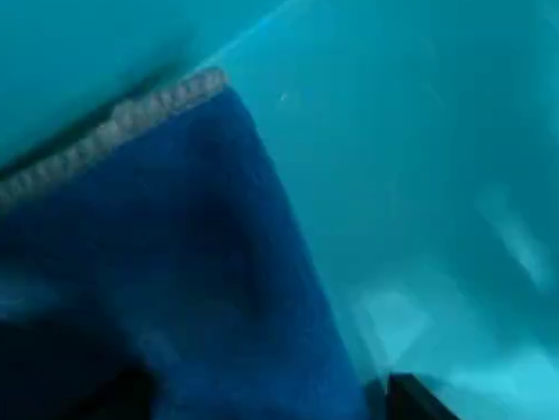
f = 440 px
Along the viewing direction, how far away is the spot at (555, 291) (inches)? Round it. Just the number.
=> 5
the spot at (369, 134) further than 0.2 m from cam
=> nope
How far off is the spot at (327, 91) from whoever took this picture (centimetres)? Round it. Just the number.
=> 11
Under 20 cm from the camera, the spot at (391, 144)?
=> yep
